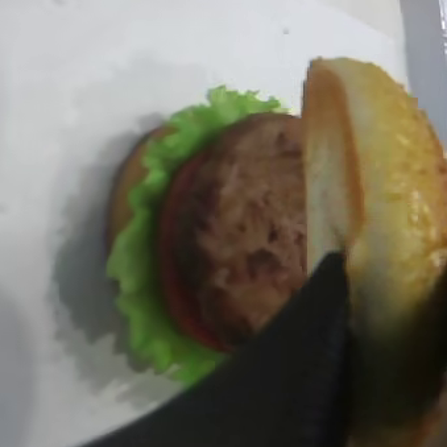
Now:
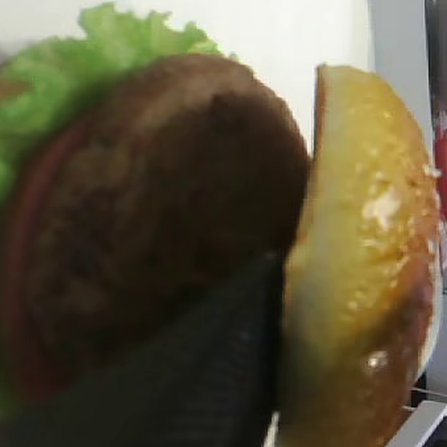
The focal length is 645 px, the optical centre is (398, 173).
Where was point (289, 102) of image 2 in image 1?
hidden
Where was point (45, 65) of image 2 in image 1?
[186, 120]
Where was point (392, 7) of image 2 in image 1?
[425, 83]
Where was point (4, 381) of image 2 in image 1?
[161, 295]
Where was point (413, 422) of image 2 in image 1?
out of view
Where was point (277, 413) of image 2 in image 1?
on the gripper
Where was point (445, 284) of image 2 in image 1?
out of view
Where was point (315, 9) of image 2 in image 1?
hidden
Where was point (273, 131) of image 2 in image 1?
hidden
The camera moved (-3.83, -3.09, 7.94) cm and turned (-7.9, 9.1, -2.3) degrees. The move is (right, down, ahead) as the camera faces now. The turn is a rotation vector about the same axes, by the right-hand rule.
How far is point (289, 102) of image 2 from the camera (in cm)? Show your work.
In image 1: hidden, so can't triangulate
Estimated depth: about 24.0 cm
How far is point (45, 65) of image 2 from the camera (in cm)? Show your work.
In image 1: (186, 120)
Lens distortion: small
Without the rotation = (186, 120) rotated by (7.9, -9.1, 2.3) degrees = (63, 10)
Shift in y = 10 - 65 = -55 px
Pixels from centre = 10 - 173 = -163 px
Depth = (focal length * move down - pixels from centre * move ahead) / shift = (645 * (-3.09) - (-163) * 7.94) / (-55) = (-1993.05 - (-1294.22)) / (-55) = -698.83 / (-55) = 12.7 cm
